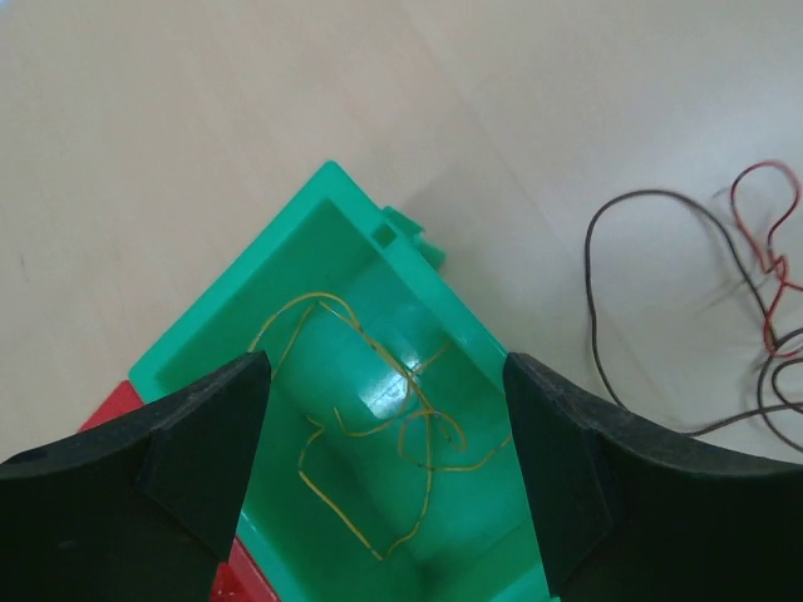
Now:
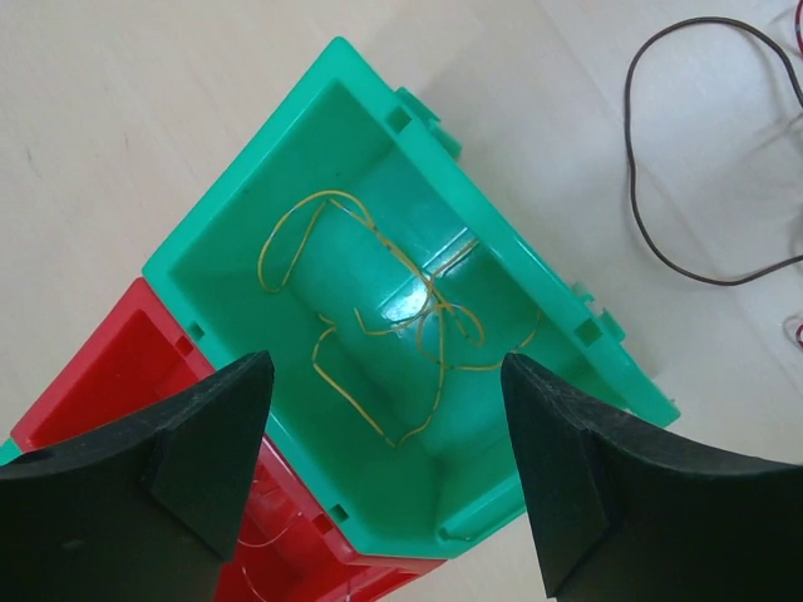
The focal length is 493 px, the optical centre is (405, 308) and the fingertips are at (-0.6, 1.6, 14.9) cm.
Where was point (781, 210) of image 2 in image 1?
[733, 364]
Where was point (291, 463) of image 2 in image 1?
[267, 575]
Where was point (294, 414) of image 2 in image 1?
[273, 522]
